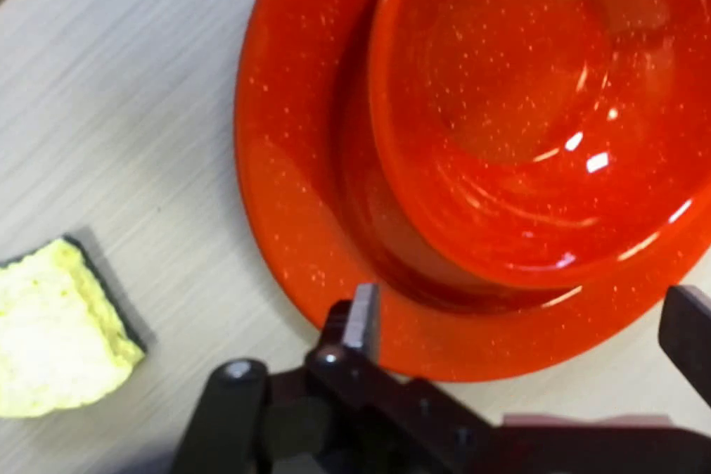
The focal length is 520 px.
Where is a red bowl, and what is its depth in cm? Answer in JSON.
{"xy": [565, 100], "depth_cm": 24.4}
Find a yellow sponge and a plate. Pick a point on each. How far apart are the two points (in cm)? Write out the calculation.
Yellow sponge: pixel (56, 354), depth: about 20.4 cm
Plate: pixel (444, 344), depth: about 26.3 cm
Difference in the image plane: about 15.6 cm
Depth difference = 26.3 - 20.4 = 5.9 cm
Total distance = sqrt(difference in the image plane^2 + depth difference^2) = sqrt(15.6^2 + 5.9^2) = 16.7 cm
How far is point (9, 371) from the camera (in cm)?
20.1
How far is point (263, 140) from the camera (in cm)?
19.3
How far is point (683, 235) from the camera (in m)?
0.282
